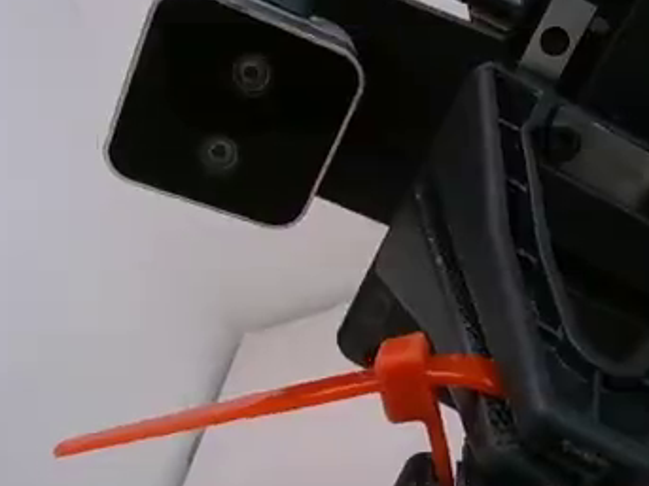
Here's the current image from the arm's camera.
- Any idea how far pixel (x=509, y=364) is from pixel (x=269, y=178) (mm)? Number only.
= 87
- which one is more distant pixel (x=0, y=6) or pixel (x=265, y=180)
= pixel (x=0, y=6)
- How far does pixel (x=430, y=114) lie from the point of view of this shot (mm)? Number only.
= 162
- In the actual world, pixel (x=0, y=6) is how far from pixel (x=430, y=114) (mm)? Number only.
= 740
